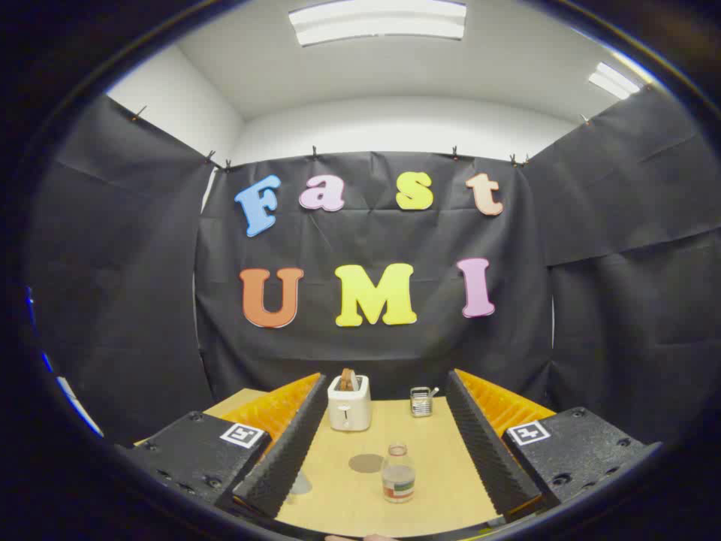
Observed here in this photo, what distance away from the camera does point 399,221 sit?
1133 mm

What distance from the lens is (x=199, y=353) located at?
1035mm

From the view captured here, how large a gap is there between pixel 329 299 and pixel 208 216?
0.91 meters

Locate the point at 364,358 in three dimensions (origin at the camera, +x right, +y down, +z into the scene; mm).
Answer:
(11, 429, 996)

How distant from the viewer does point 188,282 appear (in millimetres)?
1082

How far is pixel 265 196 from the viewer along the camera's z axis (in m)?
1.24

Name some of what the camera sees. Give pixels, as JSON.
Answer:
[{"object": "bottle", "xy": [398, 473]}]

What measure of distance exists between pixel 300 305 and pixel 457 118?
1.76m

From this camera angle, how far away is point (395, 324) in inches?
40.11

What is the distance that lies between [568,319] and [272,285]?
144.1cm

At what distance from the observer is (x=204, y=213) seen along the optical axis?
3.899ft

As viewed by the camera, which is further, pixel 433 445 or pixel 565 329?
pixel 565 329

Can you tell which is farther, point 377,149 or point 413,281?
point 377,149

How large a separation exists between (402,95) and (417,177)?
43.93 inches

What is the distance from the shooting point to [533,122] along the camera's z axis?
4.233ft

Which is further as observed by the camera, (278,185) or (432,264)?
(278,185)

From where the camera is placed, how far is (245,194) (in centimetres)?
125.2

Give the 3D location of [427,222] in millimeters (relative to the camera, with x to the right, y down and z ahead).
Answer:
(316, -264, 1124)
